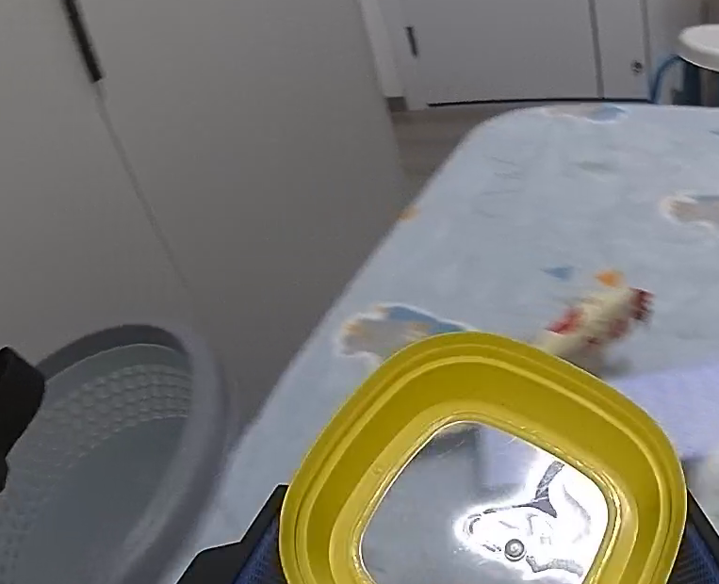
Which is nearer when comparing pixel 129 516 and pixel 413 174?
pixel 129 516

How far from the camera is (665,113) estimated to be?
1.582 feet

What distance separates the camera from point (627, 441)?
0.339 ft

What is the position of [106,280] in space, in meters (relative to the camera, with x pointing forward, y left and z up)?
(0.580, 0.273, 0.017)

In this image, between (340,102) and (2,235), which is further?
(340,102)

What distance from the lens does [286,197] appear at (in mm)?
817

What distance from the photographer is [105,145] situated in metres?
0.559

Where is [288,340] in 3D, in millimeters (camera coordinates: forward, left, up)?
(845, 105, -69)

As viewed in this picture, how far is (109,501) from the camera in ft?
1.524

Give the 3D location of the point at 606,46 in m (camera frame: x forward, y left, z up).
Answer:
(1.558, -0.719, 0.780)

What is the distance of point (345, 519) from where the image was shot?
0.108 meters

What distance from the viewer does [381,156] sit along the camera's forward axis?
3.317 ft

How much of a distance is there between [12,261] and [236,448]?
0.349 meters

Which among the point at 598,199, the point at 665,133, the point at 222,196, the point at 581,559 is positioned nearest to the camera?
the point at 581,559

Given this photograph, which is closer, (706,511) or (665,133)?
(706,511)

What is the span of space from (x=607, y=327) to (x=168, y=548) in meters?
0.228

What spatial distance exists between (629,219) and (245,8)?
0.578m

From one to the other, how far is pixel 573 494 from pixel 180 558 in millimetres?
182

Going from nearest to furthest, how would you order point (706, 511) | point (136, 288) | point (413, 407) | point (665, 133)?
1. point (413, 407)
2. point (706, 511)
3. point (665, 133)
4. point (136, 288)

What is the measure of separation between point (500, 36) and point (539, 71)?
172 mm

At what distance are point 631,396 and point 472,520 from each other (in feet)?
0.270

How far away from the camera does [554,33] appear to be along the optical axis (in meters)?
1.619

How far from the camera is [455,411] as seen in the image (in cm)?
12.1
